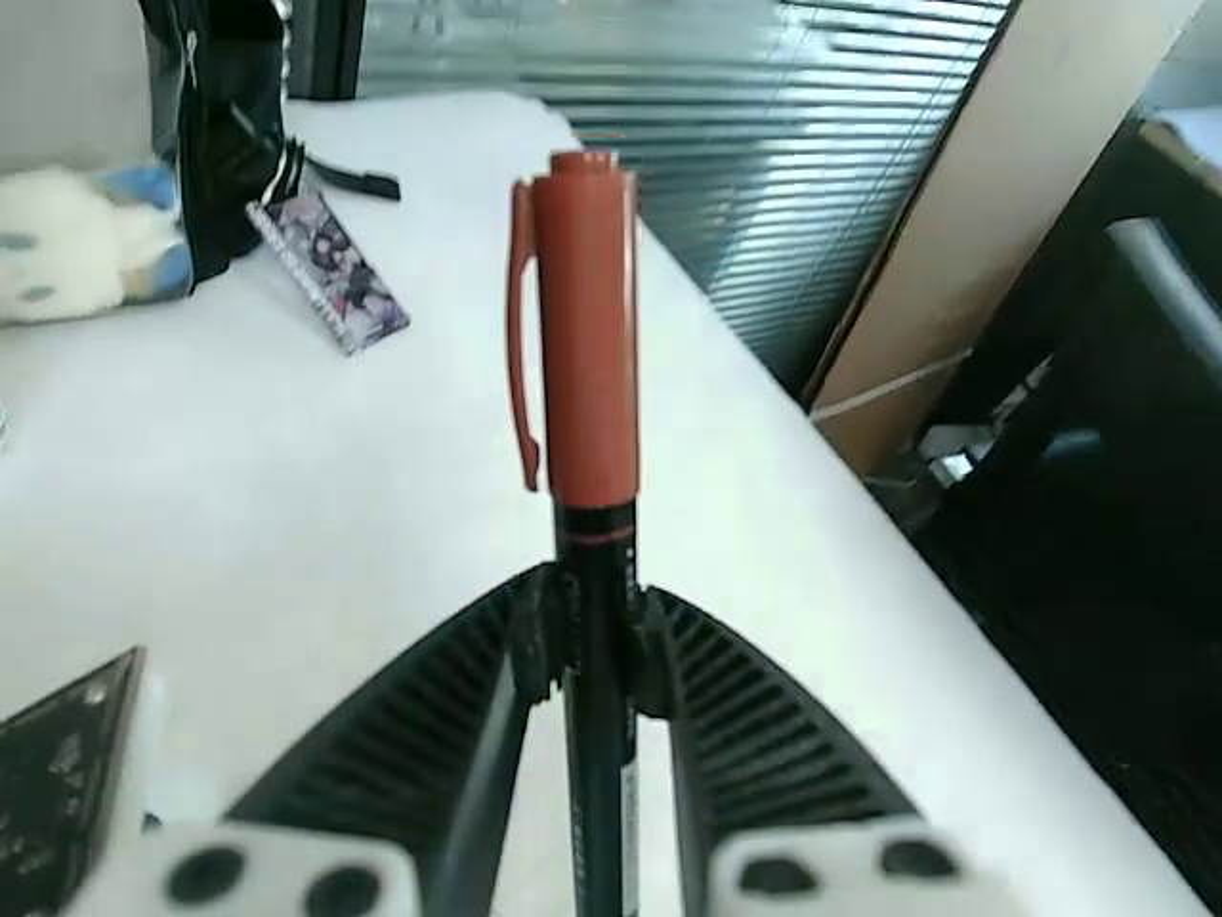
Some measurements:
how far the bag at pixel (209, 115) from the soft toy at pixel (77, 230)
I need it in centimetres. Roughly is fine. Answer in JSON.
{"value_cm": 9}
Estimate the camera's range to the card. I need it in centimetres. Roughly is fine. Answer in JSON.
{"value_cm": 53}
what is distance of the soft toy to the camera
I need it in centimetres. Roughly is fine. Answer in JSON.
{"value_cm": 42}
